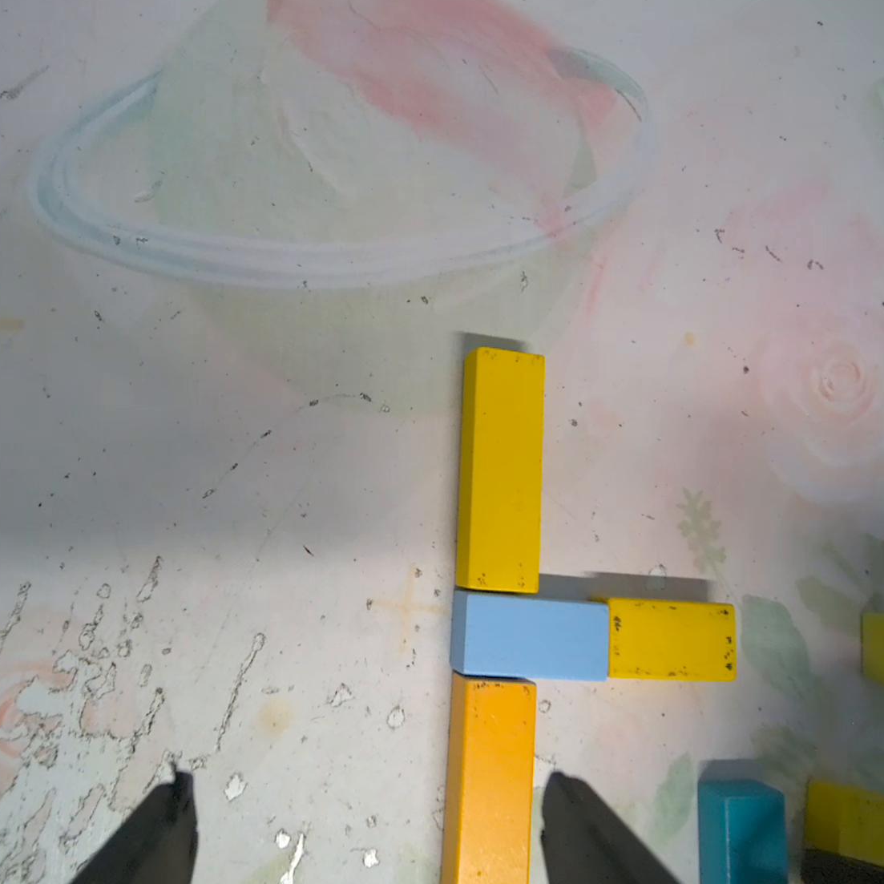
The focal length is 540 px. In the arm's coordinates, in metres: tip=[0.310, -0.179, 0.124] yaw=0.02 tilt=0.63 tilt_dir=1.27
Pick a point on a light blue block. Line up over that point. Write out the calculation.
Light blue block: at (526, 638)
Going straight down, the gripper lands at: (305, 659)
Gap right in the picture ≈ 0.081 m
Gap up in the picture ≈ 0.006 m
Picture right, in the arm's axes = (cos(yaw), sin(yaw)) = (cos(0.02), sin(0.02)) = (1.000, 0.020)
Picture up, in the arm's axes = (-sin(yaw), cos(yaw)) = (-0.020, 1.000)
Move = gap right × picture right + gap up × picture up = 0.081 × (1.000, 0.020) + 0.006 × (-0.020, 1.000) = (0.081, 0.008) m
New position = tip + move = (0.310, -0.179) + (0.081, 0.008) = (0.391, -0.171) m
Length of the move = √(0.081² + 0.008²) = 0.081 m
Already lined up (within 0.02 m)? 0.081 ≥ 0.02, so no
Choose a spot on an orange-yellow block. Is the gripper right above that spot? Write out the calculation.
Orange-yellow block: at (847, 828)
Going straight down, the gripper lands at: (305, 659)
Gap right in the picture ≈ 0.224 m
Gap up in the picture ≈ -0.070 m
Picture right, in the arm's axes = (cos(yaw), sin(yaw)) = (cos(0.02), sin(0.02)) = (1.000, 0.020)
Picture up, in the arm's axes = (-sin(yaw), cos(yaw)) = (-0.020, 1.000)
Move = gap right × picture right + gap up × picture up = 0.224 × (1.000, 0.020) + (-0.070) × (-0.020, 1.000) = (0.225, -0.066) m
New position = tip + move = (0.310, -0.179) + (0.225, -0.066) = (0.535, -0.245) m
Length of the move = √(0.225² + (-0.066)²) = 0.234 m
Lined up (within 0.02 m)? 0.234 ≥ 0.02, so no
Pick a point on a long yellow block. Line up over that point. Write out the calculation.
Long yellow block: at (500, 407)
Going straight down, the gripper lands at: (305, 659)
Gap right in the picture ≈ 0.074 m
Gap up in the picture ≈ 0.091 m
Picture right, in the arm's axes = (cos(yaw), sin(yaw)) = (cos(0.02), sin(0.02)) = (1.000, 0.020)
Picture up, in the arm's axes = (-sin(yaw), cos(yaw)) = (-0.020, 1.000)
Move = gap right × picture right + gap up × picture up = 0.074 × (1.000, 0.020) + 0.091 × (-0.020, 1.000) = (0.072, 0.092) m
New position = tip + move = (0.310, -0.179) + (0.072, 0.092) = (0.382, -0.087) m
Length of the move = √(0.072² + 0.092²) = 0.117 m
Already lined up (within 0.02 m)? 0.117 ≥ 0.02, so no
